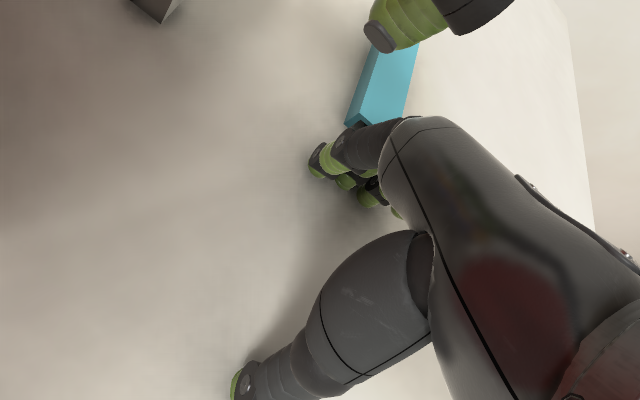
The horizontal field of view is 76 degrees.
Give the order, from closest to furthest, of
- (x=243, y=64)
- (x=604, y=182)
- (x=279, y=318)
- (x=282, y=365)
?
1. (x=282, y=365)
2. (x=279, y=318)
3. (x=243, y=64)
4. (x=604, y=182)

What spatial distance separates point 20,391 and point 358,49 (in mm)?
251

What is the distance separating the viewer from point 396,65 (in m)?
0.274

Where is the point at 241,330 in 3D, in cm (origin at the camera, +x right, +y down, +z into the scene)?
(-3.1, 5.2, 16.2)

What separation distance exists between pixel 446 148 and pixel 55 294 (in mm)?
127

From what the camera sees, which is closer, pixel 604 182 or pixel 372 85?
pixel 372 85

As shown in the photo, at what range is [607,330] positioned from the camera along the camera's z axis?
0.064 m

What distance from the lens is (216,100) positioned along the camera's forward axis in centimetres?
19.2

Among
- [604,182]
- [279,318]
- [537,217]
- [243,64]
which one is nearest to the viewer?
[537,217]

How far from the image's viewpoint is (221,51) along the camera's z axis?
8.01 inches

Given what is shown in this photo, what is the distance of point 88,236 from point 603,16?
3.330ft

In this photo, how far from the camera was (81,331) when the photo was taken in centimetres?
13.0

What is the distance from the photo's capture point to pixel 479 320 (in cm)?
7.6

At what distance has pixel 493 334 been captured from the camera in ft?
0.239

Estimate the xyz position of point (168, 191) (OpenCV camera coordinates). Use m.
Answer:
(-0.060, -0.003, 0.163)

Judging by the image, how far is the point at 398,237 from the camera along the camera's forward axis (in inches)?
4.04

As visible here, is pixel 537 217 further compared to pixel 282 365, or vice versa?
pixel 282 365

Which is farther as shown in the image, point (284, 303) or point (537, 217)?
point (284, 303)

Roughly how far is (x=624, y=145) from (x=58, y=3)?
124.0 cm

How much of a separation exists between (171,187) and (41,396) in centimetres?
8.0

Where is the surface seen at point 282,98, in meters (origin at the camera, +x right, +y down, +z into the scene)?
(-0.020, -0.054, 0.219)

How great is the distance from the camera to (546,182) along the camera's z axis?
0.401 m

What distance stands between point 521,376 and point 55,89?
168mm
